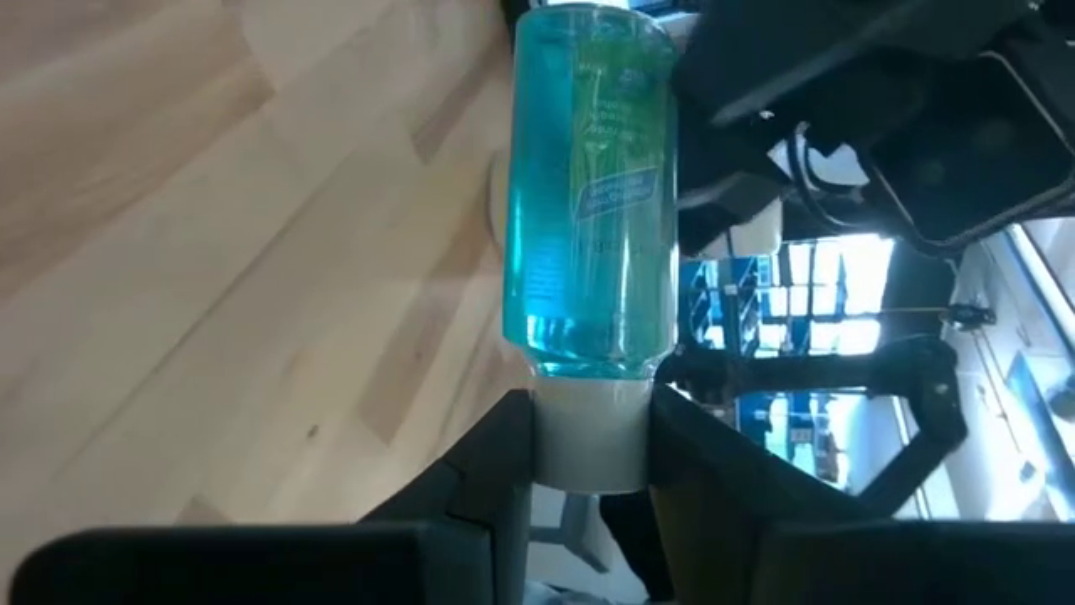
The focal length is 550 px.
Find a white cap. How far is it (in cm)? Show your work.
Pixel: (592, 412)
Opposite edges: (590, 492), (593, 381)
Span in pixels = √((593 − 590)² + (492 − 381)²) = 111 px
Actual span ≈ 1.9 cm
Depth = focal length × actual span ÷ span in pixels = 550 × 1.9 ÷ 111 = 9.4 cm
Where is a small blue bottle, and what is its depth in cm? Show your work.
Pixel: (592, 252)
Opposite edges: (507, 245), (676, 252)
Span in pixels = √((676 − 507)² + (252 − 245)²) = 169 px
Actual span ≈ 3.2 cm
Depth = focal length × actual span ÷ span in pixels = 550 × 3.2 ÷ 169 = 10.4 cm
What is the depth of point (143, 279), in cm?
18.5
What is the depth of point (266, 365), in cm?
23.0
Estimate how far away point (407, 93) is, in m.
0.333
